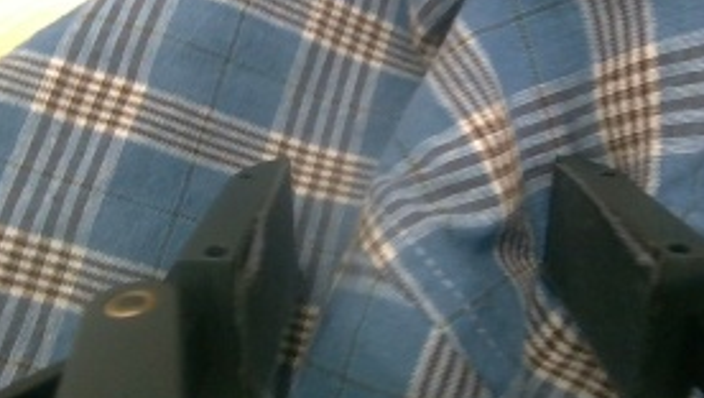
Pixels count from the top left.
The spot at (141, 248) and the shirt seen at (212, 62) are 4 cm apart.
Measured in 3D, the distance from the spot at (468, 149) to the spot at (378, 24) is 4 cm.
Seen from the camera, the spot at (549, 164) lies at a depth of 10 cm.
From where the picture was taken, the spot at (309, 121) is about 11 cm away.
Judging by eye, the spot at (468, 149) is 9 cm from the camera.
